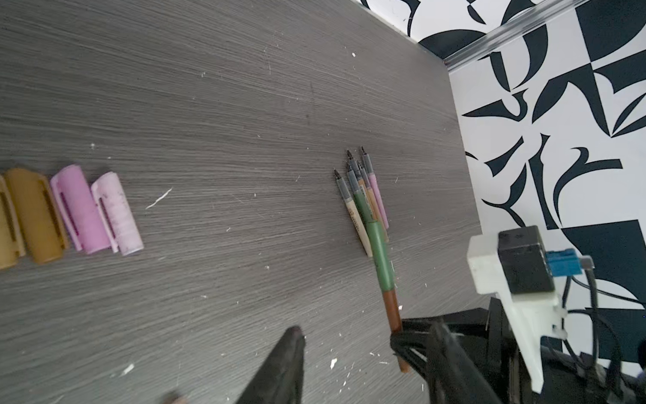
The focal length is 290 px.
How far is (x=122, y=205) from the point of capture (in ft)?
0.78

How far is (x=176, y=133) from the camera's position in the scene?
0.923 ft

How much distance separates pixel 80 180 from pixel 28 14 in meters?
0.12

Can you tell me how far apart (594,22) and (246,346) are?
85.6 centimetres

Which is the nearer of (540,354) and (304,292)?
(540,354)

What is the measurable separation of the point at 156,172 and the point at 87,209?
5.4cm

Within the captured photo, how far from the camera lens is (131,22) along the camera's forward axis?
27.3 cm

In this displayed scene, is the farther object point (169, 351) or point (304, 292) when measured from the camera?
point (304, 292)

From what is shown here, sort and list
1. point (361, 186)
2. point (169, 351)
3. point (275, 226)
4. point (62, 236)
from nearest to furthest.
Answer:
1. point (62, 236)
2. point (169, 351)
3. point (275, 226)
4. point (361, 186)

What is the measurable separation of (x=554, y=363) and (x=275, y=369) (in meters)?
0.21

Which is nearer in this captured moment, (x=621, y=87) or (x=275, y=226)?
(x=275, y=226)

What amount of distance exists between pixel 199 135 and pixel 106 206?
94 millimetres

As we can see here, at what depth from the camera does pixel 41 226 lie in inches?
8.35

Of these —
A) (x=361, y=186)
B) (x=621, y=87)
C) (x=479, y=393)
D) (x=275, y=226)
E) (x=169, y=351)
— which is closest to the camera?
(x=479, y=393)

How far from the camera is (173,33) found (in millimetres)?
294

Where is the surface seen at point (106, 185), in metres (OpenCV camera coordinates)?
(-0.155, -0.013, 0.235)

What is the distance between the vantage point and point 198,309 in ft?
0.88

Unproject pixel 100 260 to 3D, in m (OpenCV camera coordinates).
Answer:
(-0.156, 0.038, 0.236)

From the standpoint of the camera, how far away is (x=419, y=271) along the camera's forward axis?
1.573 feet

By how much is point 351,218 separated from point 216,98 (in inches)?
8.35

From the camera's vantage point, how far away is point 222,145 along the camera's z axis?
0.31m

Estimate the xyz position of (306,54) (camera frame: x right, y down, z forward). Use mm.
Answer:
(-21, -196, 401)

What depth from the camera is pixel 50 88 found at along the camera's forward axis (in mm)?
234
